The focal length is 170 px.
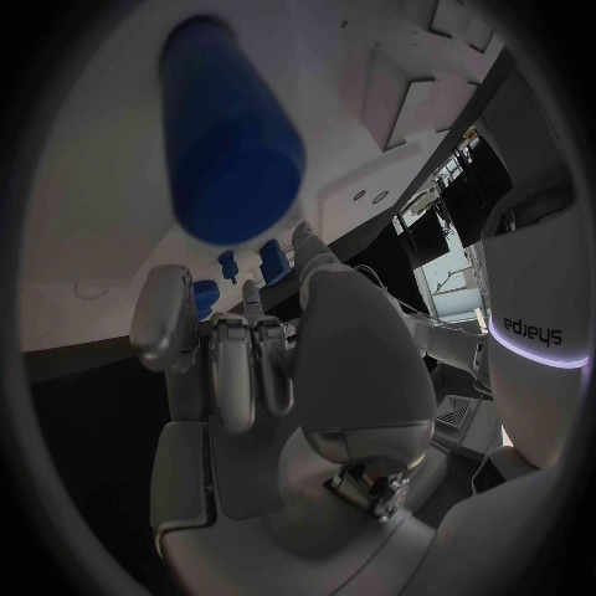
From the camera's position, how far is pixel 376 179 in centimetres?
12.6

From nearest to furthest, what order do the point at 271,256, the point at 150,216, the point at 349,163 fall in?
1. the point at 150,216
2. the point at 349,163
3. the point at 271,256

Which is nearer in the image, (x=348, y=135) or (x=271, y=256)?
(x=348, y=135)

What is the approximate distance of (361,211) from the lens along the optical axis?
0.624 ft

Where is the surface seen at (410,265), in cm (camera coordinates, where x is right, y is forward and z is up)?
(99.4, 120.4, 22.1)

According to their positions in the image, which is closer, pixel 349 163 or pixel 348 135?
pixel 348 135

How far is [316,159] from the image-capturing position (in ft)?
0.28

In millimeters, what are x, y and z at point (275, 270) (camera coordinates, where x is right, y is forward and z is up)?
(-15, 133, 18)

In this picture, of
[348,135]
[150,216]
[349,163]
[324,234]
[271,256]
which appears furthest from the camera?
[324,234]

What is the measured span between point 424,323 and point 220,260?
577mm

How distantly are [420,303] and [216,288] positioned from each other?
1504 mm

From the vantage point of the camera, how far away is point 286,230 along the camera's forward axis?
14.1 cm

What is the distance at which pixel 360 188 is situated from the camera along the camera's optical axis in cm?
12.9

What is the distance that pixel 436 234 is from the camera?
1.03 meters

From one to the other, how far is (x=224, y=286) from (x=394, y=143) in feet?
0.63

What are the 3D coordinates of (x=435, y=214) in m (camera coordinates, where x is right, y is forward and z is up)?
(1.166, 1.011, 0.550)

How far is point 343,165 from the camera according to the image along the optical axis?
101mm

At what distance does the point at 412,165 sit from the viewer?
130 mm

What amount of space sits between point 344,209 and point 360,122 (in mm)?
88

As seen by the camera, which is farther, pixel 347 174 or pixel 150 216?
pixel 347 174

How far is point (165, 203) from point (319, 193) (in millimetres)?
106

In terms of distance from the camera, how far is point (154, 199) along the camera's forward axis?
41 mm

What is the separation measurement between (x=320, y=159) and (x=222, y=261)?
0.311 ft
